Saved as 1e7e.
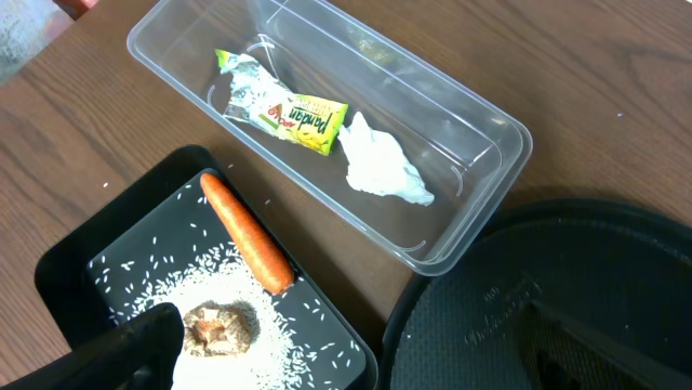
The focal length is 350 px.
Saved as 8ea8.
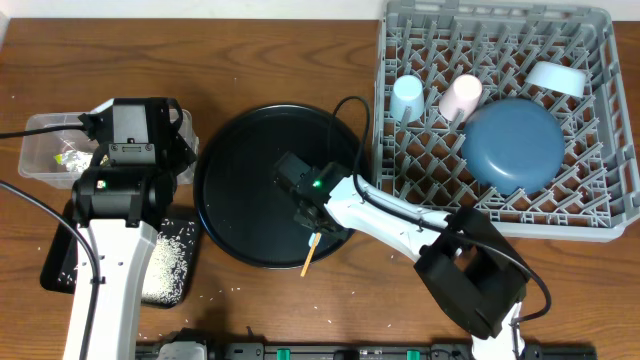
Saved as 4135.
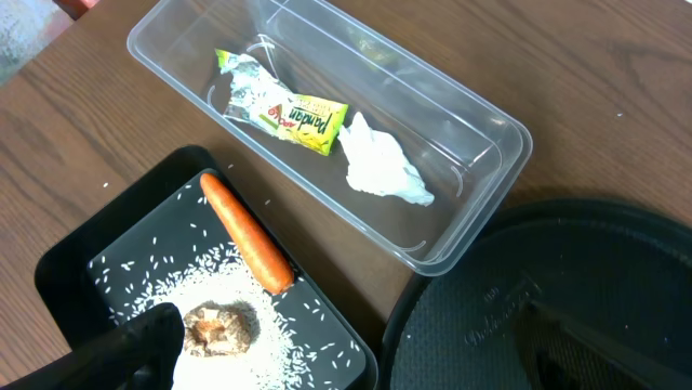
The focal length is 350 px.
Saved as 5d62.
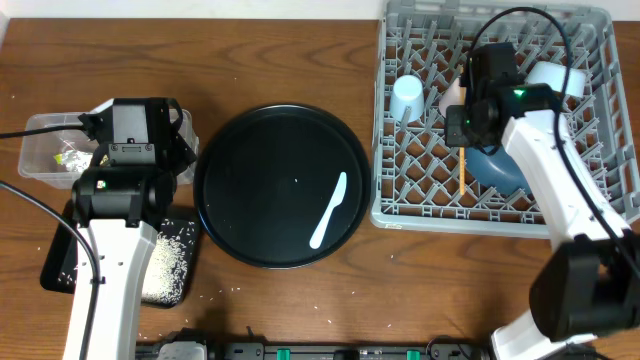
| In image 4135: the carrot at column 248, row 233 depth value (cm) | 32 |
